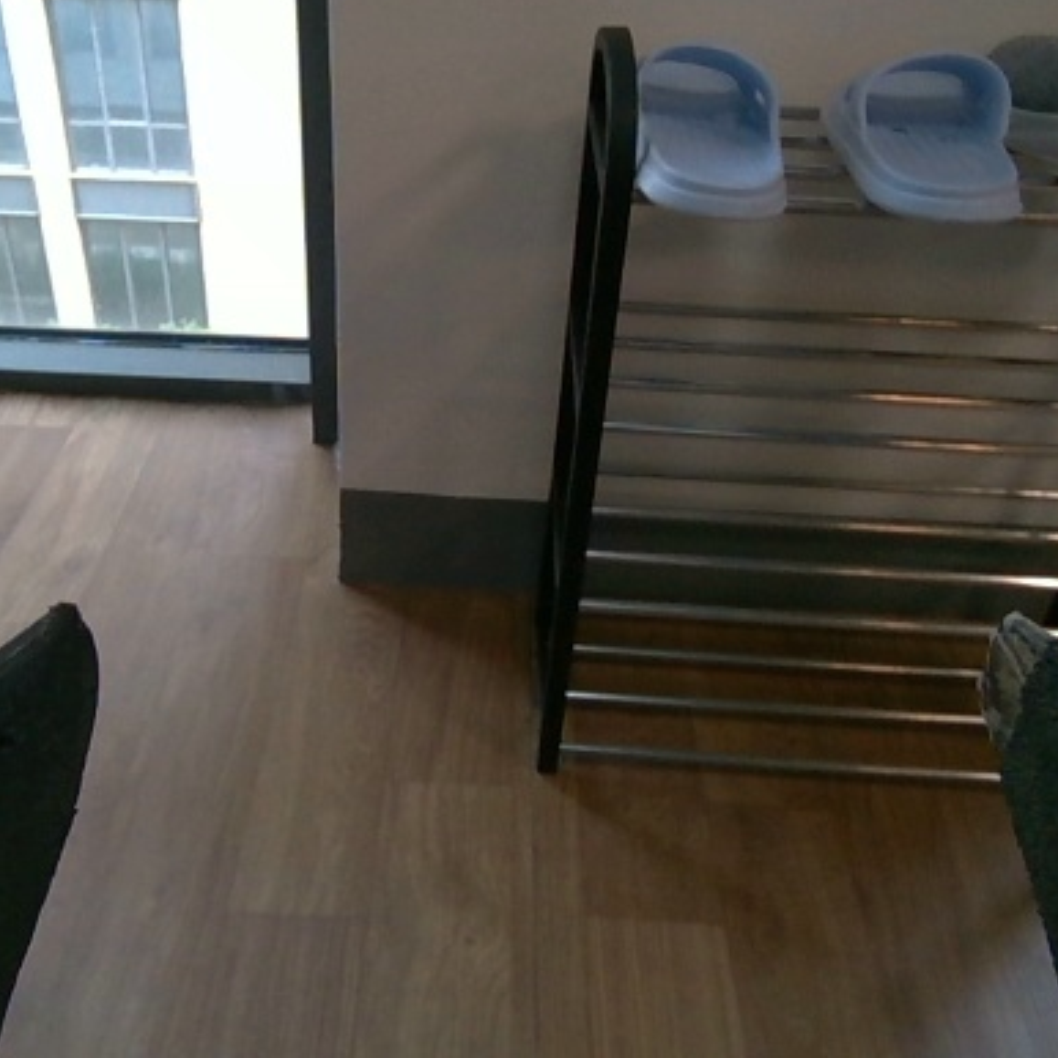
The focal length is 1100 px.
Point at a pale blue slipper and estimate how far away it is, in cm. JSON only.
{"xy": [916, 127], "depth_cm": 65.2}
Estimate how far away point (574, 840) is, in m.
0.81
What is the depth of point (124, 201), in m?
1.39
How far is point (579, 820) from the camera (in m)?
0.82
